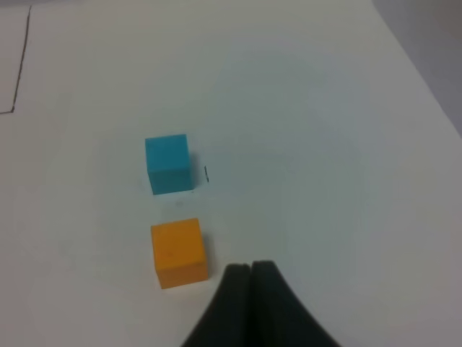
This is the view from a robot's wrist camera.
nearer to end effector the orange cube at (x=180, y=259) vs the blue cube at (x=167, y=155): the orange cube
